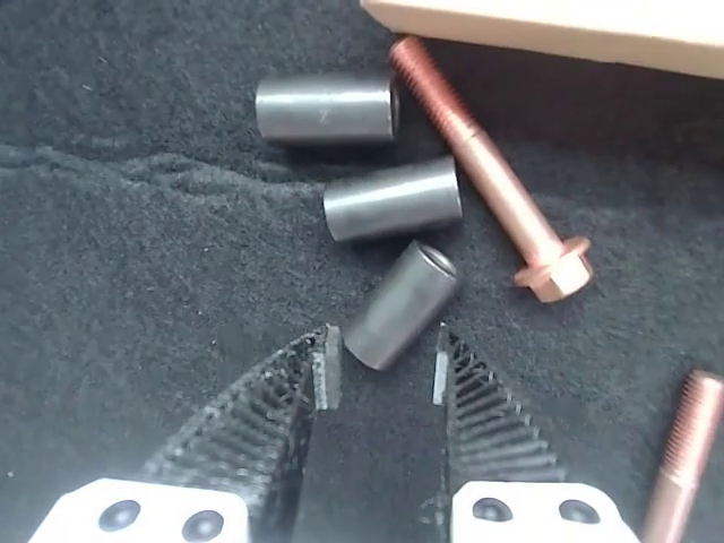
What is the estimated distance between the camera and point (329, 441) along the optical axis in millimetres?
182

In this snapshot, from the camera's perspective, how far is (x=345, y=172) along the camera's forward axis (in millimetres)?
153

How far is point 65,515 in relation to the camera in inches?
2.91

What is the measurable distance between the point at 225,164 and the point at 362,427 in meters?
0.10

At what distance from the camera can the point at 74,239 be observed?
17.0cm

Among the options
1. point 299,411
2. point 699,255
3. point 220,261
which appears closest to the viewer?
point 299,411

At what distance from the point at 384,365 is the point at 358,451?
47mm

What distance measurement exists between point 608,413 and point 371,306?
3.04 inches

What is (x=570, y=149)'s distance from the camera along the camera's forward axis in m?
0.14

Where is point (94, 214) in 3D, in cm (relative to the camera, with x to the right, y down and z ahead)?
(-8.5, -1.6, 16.7)

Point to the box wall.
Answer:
(540, 27)

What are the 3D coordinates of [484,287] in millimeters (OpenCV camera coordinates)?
(38, 7, 153)

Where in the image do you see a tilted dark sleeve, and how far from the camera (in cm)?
(402, 303), 14.1 cm

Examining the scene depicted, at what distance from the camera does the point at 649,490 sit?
6.07 inches

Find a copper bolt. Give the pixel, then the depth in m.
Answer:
(487, 174), 0.136 m

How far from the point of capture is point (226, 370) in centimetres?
17.1

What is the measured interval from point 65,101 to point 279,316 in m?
0.10

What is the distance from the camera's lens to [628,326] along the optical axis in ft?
0.48

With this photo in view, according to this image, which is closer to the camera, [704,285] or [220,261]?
[704,285]

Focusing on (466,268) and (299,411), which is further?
(466,268)
